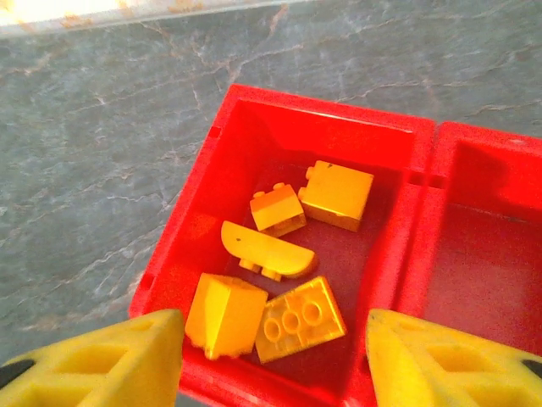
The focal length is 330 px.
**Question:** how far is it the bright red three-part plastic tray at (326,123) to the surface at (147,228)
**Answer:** 0.169 meters

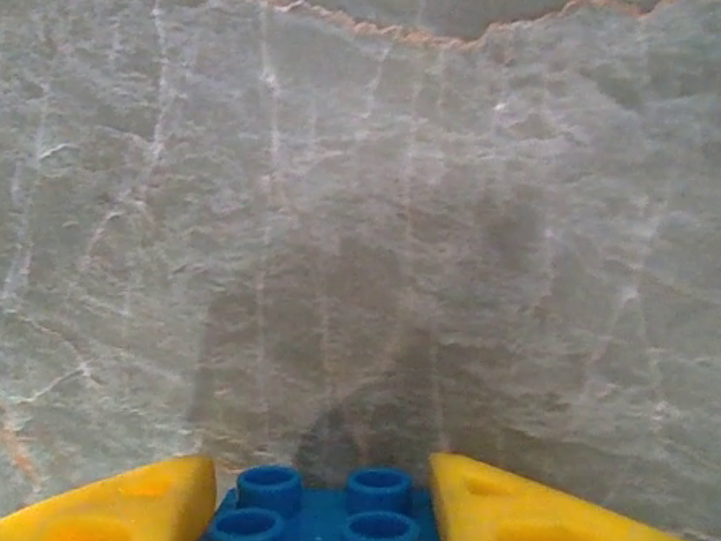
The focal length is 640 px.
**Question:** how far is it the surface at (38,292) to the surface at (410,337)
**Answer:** 0.064 meters

